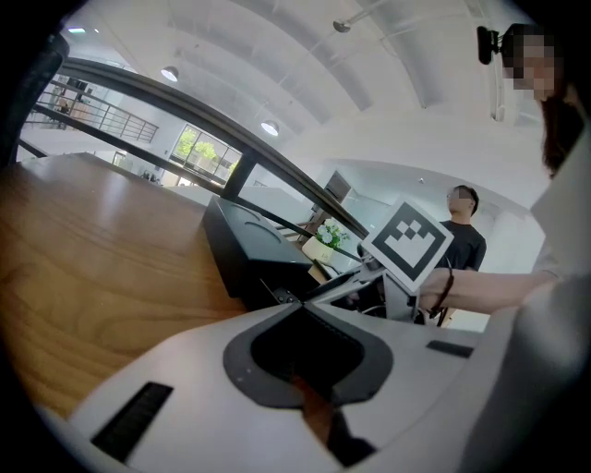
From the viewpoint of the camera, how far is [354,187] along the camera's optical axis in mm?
4164

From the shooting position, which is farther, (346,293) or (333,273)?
(333,273)

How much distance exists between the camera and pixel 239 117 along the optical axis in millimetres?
3910

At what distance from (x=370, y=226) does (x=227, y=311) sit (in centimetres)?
398.2

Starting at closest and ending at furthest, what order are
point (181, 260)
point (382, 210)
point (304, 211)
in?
point (181, 260) < point (304, 211) < point (382, 210)

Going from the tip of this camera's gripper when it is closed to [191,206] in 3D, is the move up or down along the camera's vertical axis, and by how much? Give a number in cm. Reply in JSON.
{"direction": "up", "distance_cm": 13.5}

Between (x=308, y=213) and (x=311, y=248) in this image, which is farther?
(x=308, y=213)

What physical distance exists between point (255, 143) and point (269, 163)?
0.087 meters

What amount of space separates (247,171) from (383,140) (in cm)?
248.7

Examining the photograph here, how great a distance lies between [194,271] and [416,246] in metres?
0.254

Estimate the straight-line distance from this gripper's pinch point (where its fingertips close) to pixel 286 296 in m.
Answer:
0.094

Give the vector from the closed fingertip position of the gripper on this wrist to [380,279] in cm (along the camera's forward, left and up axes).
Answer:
(1.2, -7.2, 1.1)

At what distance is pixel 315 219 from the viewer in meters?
2.614

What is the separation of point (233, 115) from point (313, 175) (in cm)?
387.1

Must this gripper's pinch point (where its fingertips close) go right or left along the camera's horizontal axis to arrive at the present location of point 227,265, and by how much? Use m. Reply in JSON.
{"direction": "left", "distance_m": 0.107}

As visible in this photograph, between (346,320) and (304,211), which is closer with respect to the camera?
(346,320)

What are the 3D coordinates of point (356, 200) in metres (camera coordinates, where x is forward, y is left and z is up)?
(4.109, -1.819, 1.145)

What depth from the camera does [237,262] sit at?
16.5 cm

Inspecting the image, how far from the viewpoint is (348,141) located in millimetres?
2462

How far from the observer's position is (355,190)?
4232mm

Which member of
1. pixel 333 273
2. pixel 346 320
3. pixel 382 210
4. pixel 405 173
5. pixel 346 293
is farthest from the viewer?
pixel 382 210

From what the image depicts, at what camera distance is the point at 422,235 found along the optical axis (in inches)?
3.78

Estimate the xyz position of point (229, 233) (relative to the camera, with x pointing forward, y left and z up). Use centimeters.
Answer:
(19.2, 10.2, 0.5)

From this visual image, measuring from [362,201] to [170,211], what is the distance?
4441 millimetres

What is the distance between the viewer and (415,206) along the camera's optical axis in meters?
0.102

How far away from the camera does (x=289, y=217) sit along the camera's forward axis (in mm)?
2450

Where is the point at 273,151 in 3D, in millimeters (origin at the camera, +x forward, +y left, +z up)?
(471, 93, 317)
